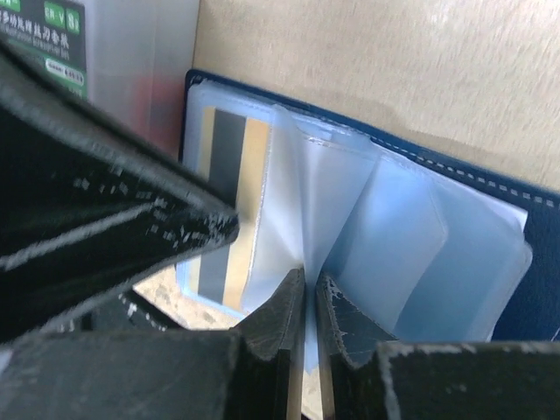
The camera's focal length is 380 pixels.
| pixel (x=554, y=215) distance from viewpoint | 98 millimetres |
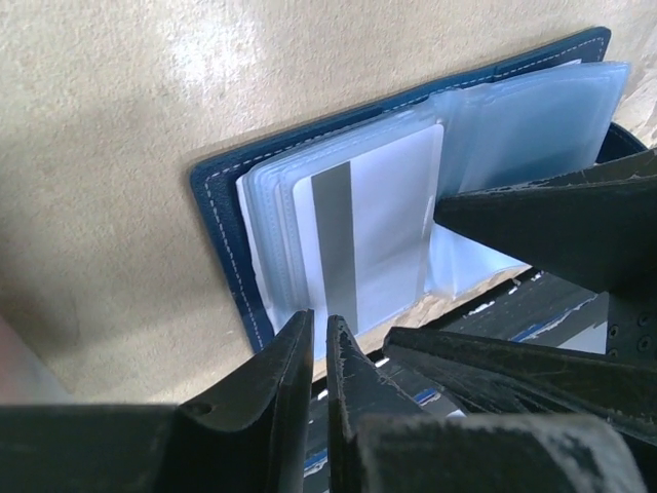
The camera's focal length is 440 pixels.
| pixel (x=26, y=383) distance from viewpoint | 111 millimetres |
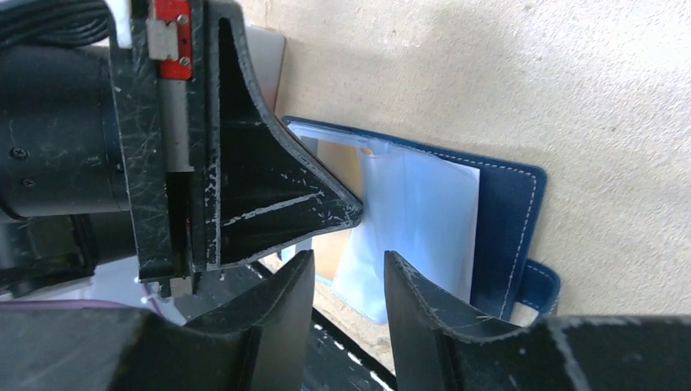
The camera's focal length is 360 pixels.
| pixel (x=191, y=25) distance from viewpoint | 89 millimetres |
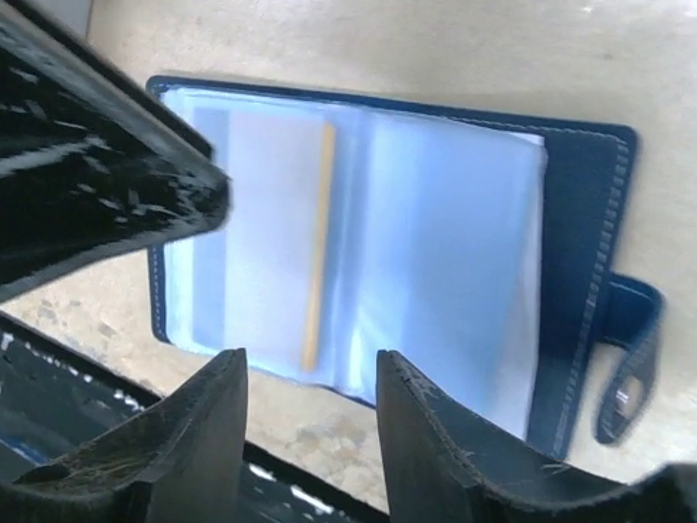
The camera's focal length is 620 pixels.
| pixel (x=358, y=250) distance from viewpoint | 192 millimetres |
